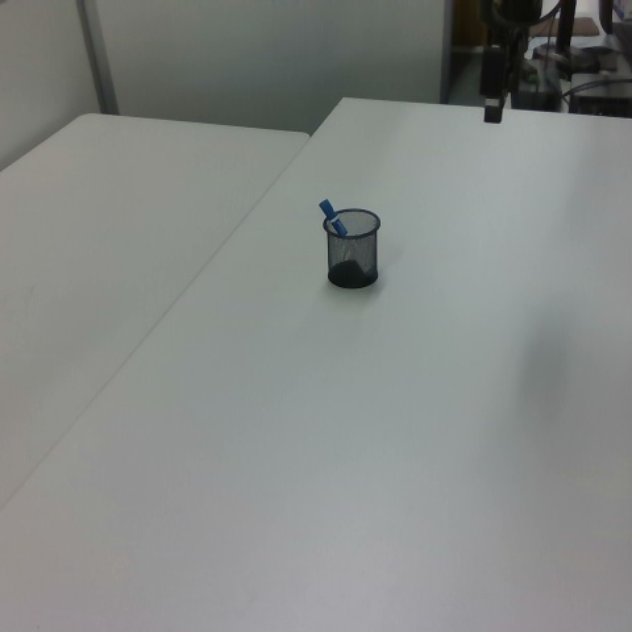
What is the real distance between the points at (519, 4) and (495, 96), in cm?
10.4
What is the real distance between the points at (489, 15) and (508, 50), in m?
0.048
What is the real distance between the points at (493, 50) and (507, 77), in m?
0.049
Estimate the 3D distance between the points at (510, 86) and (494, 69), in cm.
13.4
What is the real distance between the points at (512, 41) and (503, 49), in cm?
4.6
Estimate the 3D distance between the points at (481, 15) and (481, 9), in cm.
0.6
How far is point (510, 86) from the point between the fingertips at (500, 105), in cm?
4.4
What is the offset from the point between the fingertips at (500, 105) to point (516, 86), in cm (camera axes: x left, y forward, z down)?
-2.6, 2.0, -3.1
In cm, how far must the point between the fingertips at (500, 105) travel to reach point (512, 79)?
4.7
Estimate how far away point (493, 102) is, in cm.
98.2
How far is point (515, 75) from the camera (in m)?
1.053
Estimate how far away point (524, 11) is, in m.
0.927
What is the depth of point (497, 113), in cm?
99.2
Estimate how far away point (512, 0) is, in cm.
91.8
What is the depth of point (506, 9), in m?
0.927
